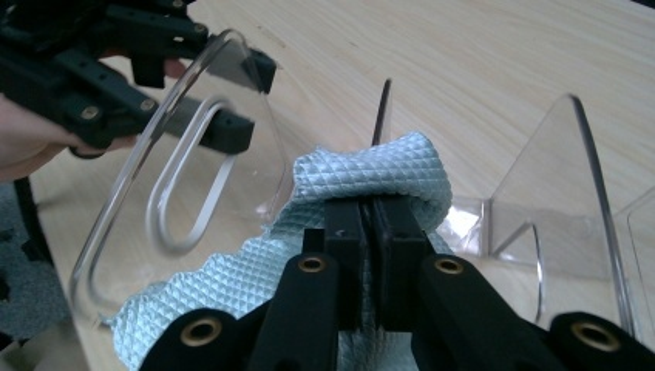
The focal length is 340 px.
- the light blue waffle-textured cloth at <371, 175> depth (mm): 95
- range to pixel <56, 339> (mm): 340
- depth of pixel <456, 84> (mm): 324
- camera-nearest of pixel <115, 81> and pixel <546, 173>: pixel <115, 81>
- depth excess of pixel <329, 93> over pixel <549, 302> (mm): 118
- measured distance pixel <329, 93> to the light blue waffle-textured cloth at <371, 175> (mm): 255
